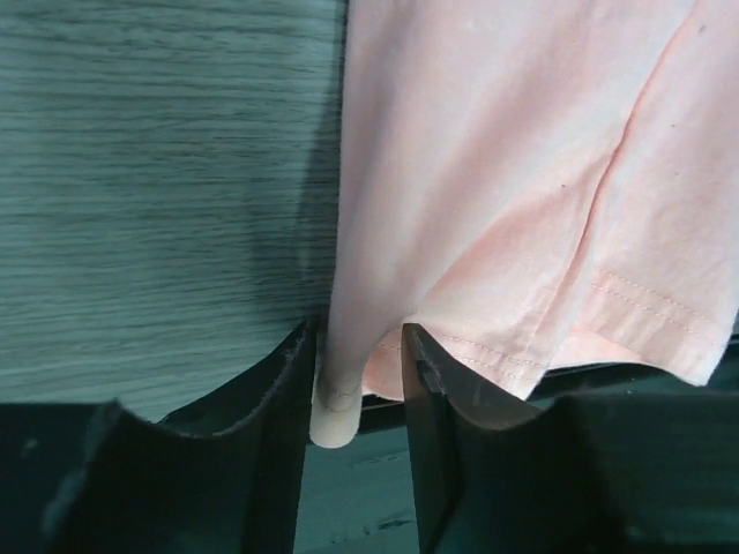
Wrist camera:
Range to pixel (273,75) in centimetres? Approximately 11.4 centimetres
Checking: how far is pixel (447,323) from pixel (176,317) in centimetres? Approximately 8.6 centimetres
Q: distance between pixel (610,459) and pixel (389,52) in centimetres? Approximately 10.7 centimetres
Next: pixel (447,323) or pixel (389,52), which is closer to the camera? Pixel (389,52)
What's the z-distance of pixel (473,164) from the camera in centimetres? Approximately 13.1 centimetres
camera to pixel (610,459) distance pls
(Unit: centimetres) Approximately 3.4 centimetres
